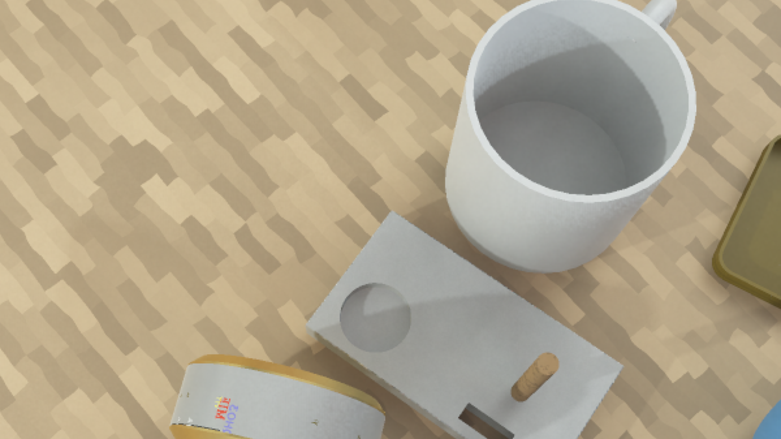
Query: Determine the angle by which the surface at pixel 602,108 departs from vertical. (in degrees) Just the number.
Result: 0
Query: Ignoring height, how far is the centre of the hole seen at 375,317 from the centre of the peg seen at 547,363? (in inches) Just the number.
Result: 2.9
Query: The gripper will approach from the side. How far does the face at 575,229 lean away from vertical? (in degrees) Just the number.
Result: 0
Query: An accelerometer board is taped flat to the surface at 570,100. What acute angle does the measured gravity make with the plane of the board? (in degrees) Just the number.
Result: 1
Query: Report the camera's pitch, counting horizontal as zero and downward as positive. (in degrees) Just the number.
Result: 71
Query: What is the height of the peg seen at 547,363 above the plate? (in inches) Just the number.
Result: 2.6
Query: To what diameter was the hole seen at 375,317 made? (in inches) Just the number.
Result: 1.3
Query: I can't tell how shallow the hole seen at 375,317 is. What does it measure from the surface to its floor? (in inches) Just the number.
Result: 0.3
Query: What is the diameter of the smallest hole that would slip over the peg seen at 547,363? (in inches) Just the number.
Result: 0.3
